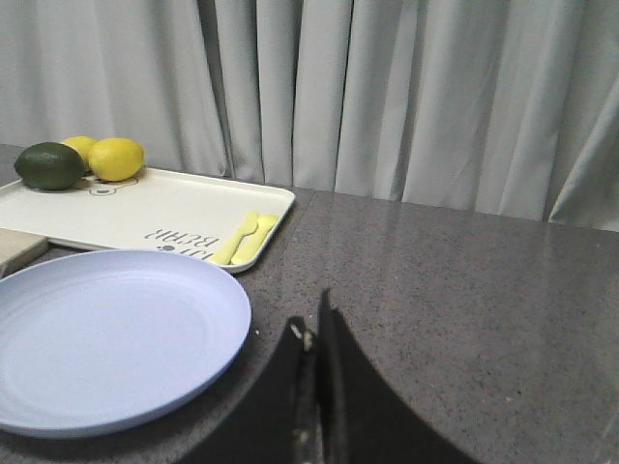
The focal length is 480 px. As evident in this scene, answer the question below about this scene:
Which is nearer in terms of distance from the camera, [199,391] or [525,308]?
[199,391]

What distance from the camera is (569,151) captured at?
0.712 meters

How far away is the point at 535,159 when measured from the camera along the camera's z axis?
716 mm

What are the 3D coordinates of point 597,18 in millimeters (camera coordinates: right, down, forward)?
(387, -269, 638)

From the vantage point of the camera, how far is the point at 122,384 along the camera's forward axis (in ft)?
1.163

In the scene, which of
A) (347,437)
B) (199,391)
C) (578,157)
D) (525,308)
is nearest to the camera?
(347,437)

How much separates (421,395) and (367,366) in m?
0.315

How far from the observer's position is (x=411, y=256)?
59.4 cm

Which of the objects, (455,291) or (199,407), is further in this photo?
(455,291)

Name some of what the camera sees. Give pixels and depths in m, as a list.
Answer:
- pale lavender-blue plate (102, 338): 0.399 m
- white tray (146, 207): 0.657 m

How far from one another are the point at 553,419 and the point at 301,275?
268mm

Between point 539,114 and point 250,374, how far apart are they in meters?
0.558

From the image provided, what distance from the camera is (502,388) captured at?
0.388 meters

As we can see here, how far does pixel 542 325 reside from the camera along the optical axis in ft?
1.572

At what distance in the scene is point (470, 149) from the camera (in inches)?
28.80

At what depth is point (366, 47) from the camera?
0.685 m

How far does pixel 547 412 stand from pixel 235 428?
0.376 meters

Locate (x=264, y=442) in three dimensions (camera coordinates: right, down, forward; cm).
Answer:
(-0.6, 3.0, 6.6)
